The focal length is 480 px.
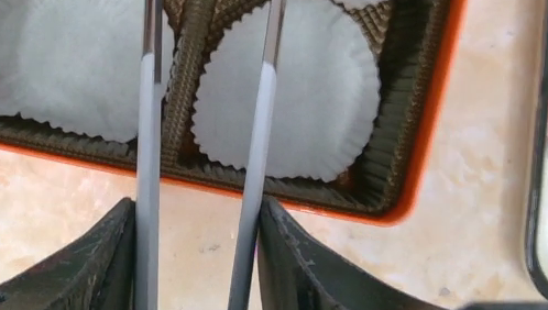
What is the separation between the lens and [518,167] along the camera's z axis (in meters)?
0.288

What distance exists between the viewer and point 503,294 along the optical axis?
300mm

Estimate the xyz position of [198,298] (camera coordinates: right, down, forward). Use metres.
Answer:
(-0.042, 0.079, 0.262)

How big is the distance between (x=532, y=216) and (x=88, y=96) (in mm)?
246

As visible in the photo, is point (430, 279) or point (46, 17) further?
point (430, 279)

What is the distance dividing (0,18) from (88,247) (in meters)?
0.160

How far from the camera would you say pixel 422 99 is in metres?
0.223

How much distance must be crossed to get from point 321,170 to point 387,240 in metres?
0.060

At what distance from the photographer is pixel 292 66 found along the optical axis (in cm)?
24.5

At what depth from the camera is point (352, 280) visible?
0.085 metres

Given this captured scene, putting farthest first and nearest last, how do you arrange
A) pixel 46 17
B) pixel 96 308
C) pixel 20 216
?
pixel 20 216
pixel 46 17
pixel 96 308

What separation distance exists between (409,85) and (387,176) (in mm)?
44

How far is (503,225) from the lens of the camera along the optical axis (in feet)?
0.959

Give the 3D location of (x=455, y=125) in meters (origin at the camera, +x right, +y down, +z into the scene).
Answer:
(0.099, -0.016, 0.277)

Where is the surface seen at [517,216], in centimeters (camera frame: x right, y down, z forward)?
(13.9, 3.5, 29.3)

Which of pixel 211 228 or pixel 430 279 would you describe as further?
pixel 430 279

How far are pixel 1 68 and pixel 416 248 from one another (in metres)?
0.239

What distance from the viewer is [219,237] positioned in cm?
25.9

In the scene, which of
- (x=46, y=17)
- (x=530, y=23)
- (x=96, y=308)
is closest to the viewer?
(x=96, y=308)

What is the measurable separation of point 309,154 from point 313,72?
4.3 cm

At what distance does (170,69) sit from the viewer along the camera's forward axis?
225 mm

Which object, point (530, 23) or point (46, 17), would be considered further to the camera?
point (530, 23)

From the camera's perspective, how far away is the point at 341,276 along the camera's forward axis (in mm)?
86
